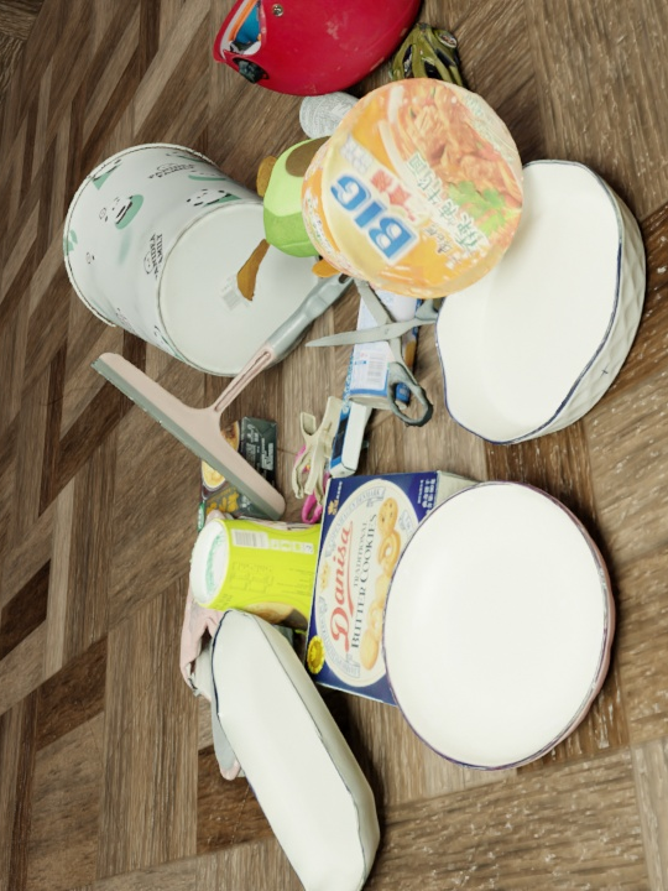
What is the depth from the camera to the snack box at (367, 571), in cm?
92.5
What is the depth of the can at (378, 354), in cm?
99.2
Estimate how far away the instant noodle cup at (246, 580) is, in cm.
103.9
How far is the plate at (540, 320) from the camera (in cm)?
81.0
